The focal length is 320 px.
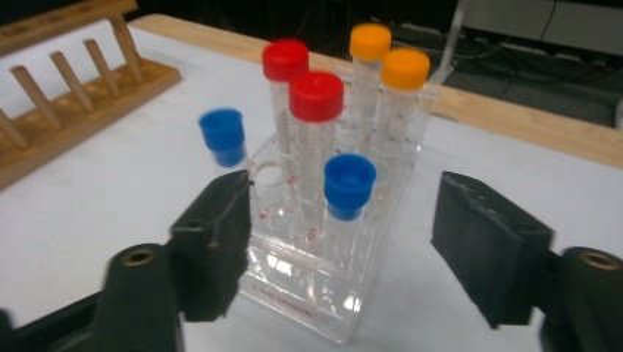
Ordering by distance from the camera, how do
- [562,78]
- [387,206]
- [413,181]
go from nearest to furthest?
[387,206]
[413,181]
[562,78]

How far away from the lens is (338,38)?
5.352 ft

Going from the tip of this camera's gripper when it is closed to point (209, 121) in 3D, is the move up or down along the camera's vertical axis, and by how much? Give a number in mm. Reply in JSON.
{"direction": "up", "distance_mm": 27}

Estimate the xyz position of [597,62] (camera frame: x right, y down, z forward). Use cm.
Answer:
(146.9, -58.3, 163.1)

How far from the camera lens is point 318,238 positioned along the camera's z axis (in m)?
0.14

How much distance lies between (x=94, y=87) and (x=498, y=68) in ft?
5.98

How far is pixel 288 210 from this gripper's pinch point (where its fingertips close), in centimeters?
4.5

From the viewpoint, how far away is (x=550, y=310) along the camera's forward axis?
6.2 cm

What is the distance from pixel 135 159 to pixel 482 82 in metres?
1.67

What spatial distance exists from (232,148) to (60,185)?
0.729 ft

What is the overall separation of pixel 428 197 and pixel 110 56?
1.430 ft

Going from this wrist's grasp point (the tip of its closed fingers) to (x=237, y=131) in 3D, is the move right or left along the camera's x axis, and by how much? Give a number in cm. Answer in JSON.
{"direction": "left", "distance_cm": 3.6}

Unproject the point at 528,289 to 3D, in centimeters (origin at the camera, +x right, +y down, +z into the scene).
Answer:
(4.7, 2.5, 6.8)

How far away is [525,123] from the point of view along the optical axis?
1.107 ft

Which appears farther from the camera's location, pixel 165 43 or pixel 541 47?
pixel 541 47

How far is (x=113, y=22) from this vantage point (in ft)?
1.06

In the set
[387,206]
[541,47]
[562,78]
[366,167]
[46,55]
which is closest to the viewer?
[366,167]

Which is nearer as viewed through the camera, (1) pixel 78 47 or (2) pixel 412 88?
(2) pixel 412 88

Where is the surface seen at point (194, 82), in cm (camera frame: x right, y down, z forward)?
(-13.5, -10.8, 37.1)

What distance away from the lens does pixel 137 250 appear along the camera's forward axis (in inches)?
2.58

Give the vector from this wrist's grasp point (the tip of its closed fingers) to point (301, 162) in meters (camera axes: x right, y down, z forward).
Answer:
(-0.013, -0.012, 0.028)

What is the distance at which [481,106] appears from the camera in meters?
0.36

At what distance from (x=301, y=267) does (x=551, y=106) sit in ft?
5.57

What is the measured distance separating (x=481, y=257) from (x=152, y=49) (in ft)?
1.59

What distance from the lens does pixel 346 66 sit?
1.420 ft

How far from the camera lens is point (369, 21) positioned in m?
1.97
